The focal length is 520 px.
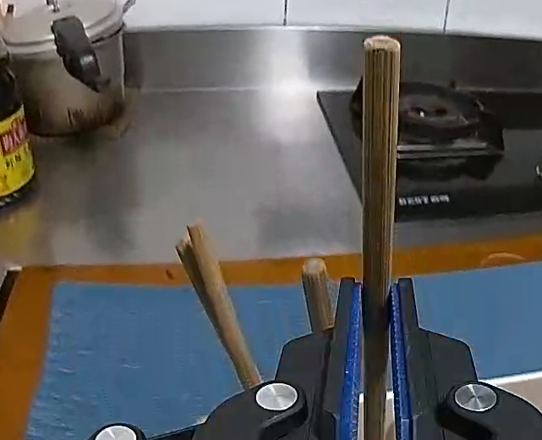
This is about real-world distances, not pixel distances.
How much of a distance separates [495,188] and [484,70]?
0.420 meters

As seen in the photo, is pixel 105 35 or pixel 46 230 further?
pixel 105 35

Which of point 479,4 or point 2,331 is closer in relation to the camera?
point 2,331

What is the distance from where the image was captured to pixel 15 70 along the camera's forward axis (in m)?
0.714

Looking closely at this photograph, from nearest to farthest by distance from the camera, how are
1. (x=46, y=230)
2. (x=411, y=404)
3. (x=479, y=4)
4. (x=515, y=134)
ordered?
(x=411, y=404) < (x=46, y=230) < (x=515, y=134) < (x=479, y=4)

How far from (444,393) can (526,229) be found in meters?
0.608

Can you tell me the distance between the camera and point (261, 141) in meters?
0.807

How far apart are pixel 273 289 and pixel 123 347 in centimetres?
14.7

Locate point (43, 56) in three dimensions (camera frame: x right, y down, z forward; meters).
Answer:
(-0.348, -0.227, 0.697)

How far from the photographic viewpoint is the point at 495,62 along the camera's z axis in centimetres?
98.8

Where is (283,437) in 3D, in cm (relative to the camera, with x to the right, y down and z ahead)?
(0.1, 3.5, 8.0)

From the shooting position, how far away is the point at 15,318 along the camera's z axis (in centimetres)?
47.1

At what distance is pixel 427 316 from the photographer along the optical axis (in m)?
0.451

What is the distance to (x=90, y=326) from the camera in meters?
0.442

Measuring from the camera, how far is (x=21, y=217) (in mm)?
627

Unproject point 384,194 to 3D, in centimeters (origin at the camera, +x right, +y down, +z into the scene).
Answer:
(2.3, -0.5, 10.4)

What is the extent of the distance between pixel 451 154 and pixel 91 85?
1.745 ft

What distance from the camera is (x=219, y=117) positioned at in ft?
2.872

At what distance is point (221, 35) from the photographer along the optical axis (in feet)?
3.053

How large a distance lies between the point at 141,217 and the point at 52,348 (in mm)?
240

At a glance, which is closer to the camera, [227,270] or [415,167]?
[227,270]

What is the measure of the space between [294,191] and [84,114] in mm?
368

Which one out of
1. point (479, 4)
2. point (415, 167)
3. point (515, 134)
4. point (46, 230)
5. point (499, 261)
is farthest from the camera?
point (479, 4)
